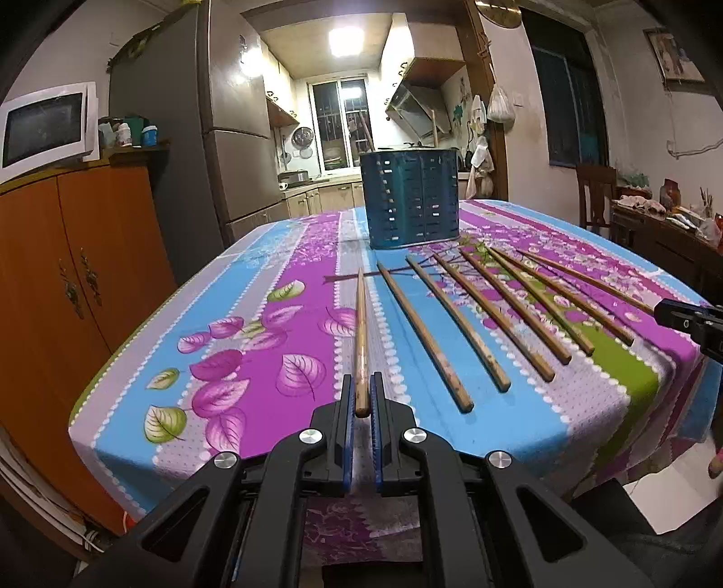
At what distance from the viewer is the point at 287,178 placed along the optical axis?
2.82 meters

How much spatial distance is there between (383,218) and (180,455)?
359 mm

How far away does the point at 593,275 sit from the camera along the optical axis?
0.25 meters

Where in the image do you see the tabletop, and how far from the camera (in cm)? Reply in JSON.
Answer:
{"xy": [253, 361], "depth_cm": 19.8}

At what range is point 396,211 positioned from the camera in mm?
369

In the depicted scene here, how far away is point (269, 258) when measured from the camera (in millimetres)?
439

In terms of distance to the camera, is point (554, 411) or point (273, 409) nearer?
point (554, 411)

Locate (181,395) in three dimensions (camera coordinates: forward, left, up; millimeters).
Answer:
(168, 132, -65)

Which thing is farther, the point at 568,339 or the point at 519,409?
the point at 568,339

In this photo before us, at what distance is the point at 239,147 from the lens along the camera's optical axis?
34.53 inches

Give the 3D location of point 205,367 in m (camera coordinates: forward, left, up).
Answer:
(0.196, 0.125, -0.048)

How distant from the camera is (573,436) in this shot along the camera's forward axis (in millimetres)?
103

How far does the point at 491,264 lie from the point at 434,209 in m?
0.12

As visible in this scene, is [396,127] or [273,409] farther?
[396,127]

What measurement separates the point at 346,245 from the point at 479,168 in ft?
4.81

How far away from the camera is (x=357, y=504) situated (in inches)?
4.17

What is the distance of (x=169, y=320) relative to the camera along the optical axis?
0.934ft

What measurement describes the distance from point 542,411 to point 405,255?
0.912 feet

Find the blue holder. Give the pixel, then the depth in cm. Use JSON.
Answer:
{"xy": [411, 198], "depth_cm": 36.3}
